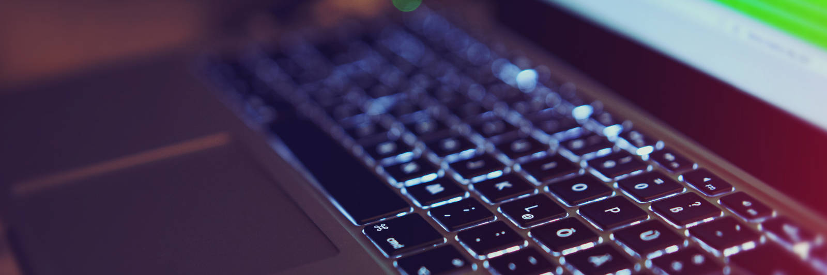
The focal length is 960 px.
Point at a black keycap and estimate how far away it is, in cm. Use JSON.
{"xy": [340, 170], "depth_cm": 33.1}
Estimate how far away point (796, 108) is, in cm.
29.2
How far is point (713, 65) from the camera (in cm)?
32.1
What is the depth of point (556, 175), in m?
0.315
